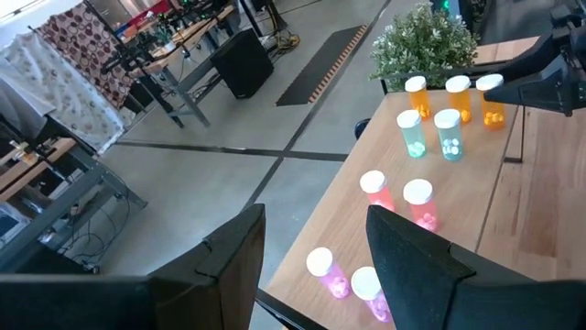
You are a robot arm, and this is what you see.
The vertical component of the pink bottle at <324, 269>'s offset from the gripper axis, in the wrist image, is 0.124 metres down.
Measured along the approach axis, the fingertips are short of the white cap at <364, 283> by 0.101 metres.
To grasp the pink bottle at <324, 269>, the jaws have to slide right.
